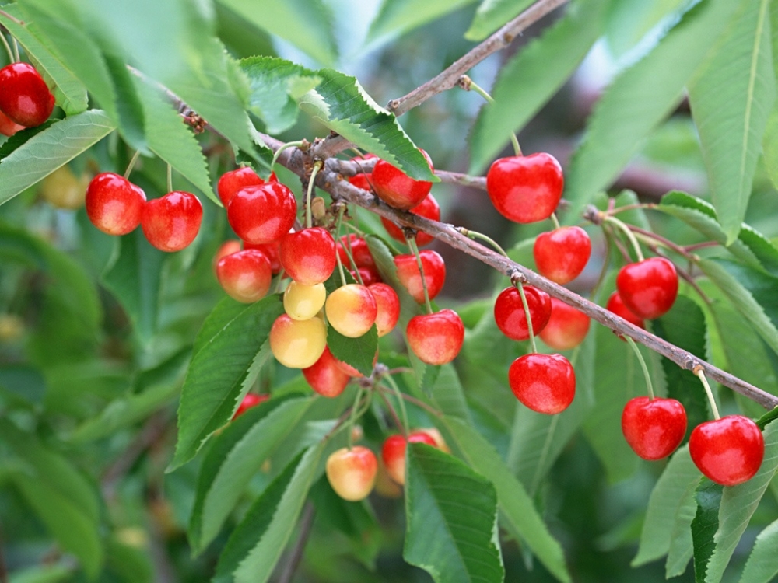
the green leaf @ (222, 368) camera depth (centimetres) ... 36
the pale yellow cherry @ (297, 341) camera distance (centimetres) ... 36
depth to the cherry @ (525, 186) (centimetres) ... 36
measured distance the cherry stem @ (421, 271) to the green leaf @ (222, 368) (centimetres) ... 7
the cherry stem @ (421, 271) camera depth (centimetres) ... 37
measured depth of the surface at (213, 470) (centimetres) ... 43
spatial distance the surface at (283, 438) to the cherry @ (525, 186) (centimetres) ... 15
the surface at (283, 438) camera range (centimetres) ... 44
